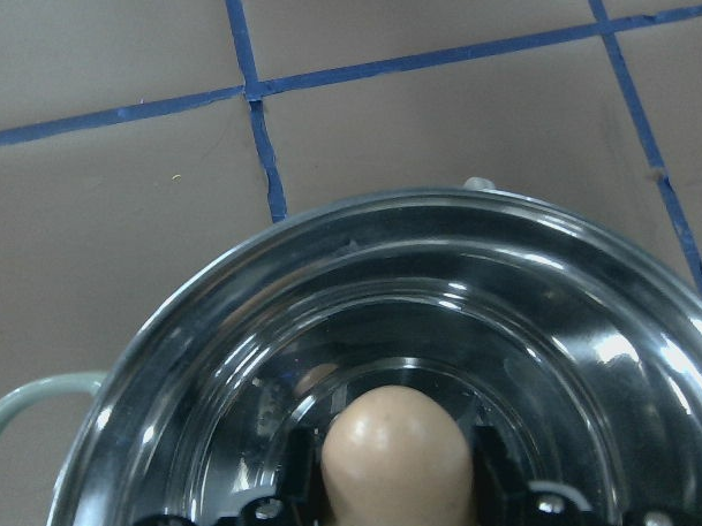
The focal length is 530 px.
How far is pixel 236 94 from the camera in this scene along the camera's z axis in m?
0.327

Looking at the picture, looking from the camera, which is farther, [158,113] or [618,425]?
[158,113]

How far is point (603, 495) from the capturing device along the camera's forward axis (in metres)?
0.223

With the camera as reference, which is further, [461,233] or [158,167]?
[158,167]

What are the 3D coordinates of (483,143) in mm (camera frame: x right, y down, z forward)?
(83, -75, 334)

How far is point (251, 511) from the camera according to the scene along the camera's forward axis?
0.113 meters

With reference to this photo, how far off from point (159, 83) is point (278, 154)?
0.085m

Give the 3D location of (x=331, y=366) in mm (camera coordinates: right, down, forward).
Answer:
(-9, 46, 235)

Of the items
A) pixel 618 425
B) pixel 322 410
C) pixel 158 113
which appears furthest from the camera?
pixel 158 113

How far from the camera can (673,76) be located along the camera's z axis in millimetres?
356

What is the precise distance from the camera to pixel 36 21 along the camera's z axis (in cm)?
32.7

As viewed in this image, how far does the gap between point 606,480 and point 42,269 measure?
0.300 meters

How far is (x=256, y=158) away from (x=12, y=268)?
5.85 inches

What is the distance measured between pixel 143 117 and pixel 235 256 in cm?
18.6

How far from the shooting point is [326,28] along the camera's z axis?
0.342 metres

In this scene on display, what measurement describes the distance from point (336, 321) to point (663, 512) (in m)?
0.138

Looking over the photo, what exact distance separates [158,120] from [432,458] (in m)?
0.266

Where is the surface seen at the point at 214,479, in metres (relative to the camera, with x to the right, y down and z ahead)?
(-0.054, 0.087, 0.212)

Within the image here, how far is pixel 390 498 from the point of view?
13.2 cm

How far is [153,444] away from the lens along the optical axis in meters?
0.177

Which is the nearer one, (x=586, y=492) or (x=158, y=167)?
(x=586, y=492)

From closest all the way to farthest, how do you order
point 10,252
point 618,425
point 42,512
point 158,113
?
point 618,425 < point 42,512 < point 10,252 < point 158,113

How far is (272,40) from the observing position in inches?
13.27
